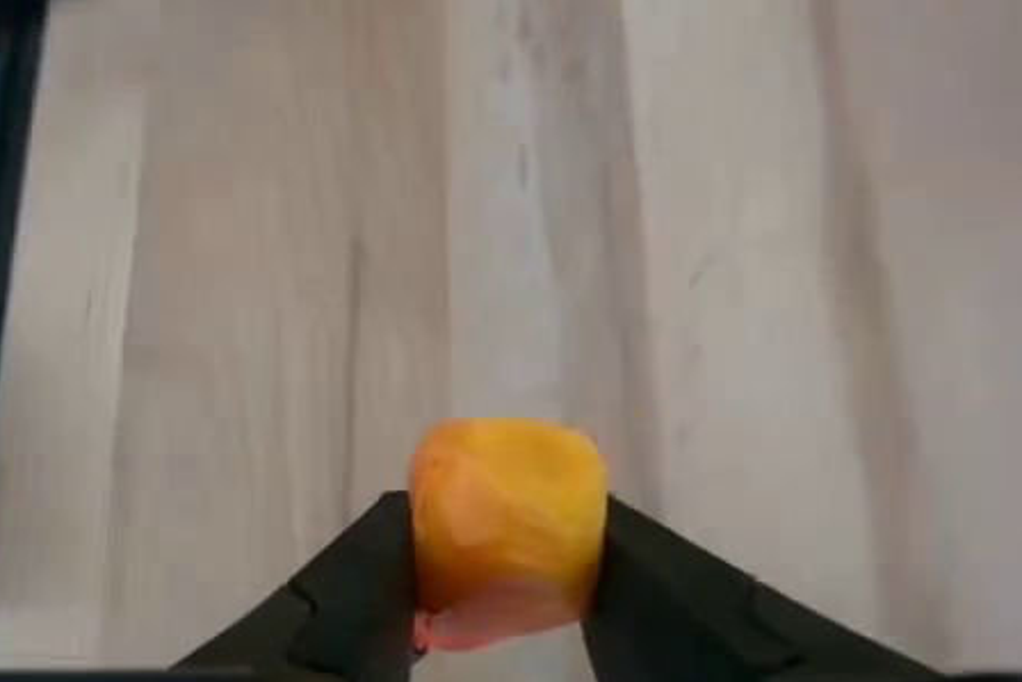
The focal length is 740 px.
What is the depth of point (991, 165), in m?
0.151
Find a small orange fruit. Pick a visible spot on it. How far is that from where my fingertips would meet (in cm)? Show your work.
Where the fingertips would meet: pixel (489, 517), depth ~ 10.9 cm
Small orange fruit: pixel (509, 477), depth ~ 8.8 cm
Forward = object depth - fingertip depth = 8.8 - 10.9 = -2.1 cm
Right of the fingertips ~ 0.0 cm
Down from the fingertips ~ -0.8 cm
Straight-line distance = sqrt(forward**2 + right**2 + down**2) = sqrt((-2.1)**2 + 0.0**2 + (-0.8)**2) = 2.2 cm
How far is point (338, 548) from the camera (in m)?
0.083
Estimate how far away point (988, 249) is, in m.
0.148
